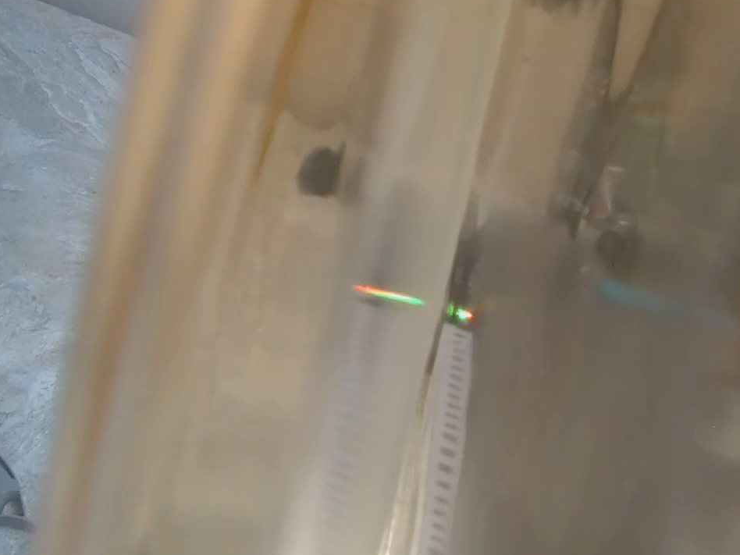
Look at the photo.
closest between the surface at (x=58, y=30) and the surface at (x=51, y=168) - The surface at (x=51, y=168).
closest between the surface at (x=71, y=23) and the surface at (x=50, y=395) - The surface at (x=50, y=395).
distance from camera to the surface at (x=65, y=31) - 68.6 centimeters.
